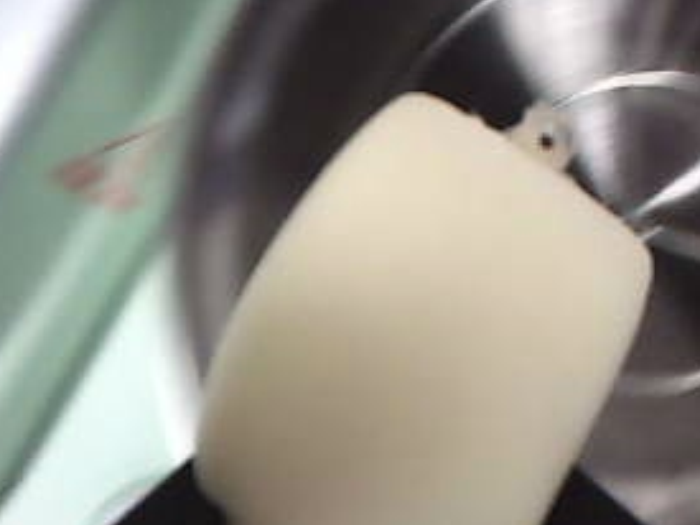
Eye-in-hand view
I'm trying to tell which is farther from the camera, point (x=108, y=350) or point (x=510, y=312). point (x=108, y=350)
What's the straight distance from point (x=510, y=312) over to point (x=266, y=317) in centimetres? 2.1 centimetres
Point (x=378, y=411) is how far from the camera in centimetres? 9.9 centimetres
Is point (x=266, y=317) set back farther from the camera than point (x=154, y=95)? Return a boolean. false
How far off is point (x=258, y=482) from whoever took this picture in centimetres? 10.1 centimetres
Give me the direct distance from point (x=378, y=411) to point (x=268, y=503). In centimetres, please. 1.2 centimetres
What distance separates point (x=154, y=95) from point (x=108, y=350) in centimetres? 6.8 centimetres
